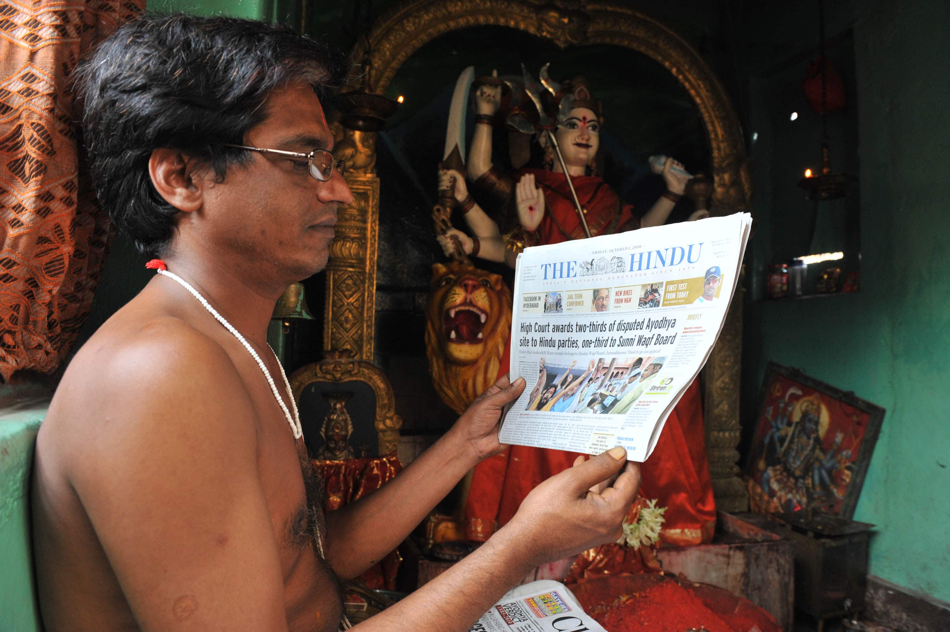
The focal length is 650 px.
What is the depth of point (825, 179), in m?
3.12
